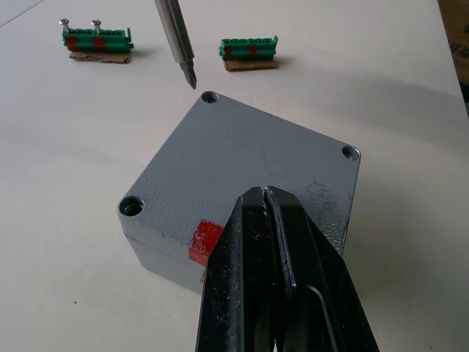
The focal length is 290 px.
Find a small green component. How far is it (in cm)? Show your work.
Position in the image: (233, 49)
Opposite edges: (219, 50), (275, 47)
Apparent size = sqrt((275 - 219)^2 + (50 - 47)^2) = 56 px
Actual size: about 4.8 cm
Distance from the camera = focal length * actual size / apparent size = 290 * 4.8 / 56 = 24.9 cm
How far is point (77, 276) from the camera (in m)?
0.136
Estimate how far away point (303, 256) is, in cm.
6.2
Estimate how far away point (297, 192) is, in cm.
11.0
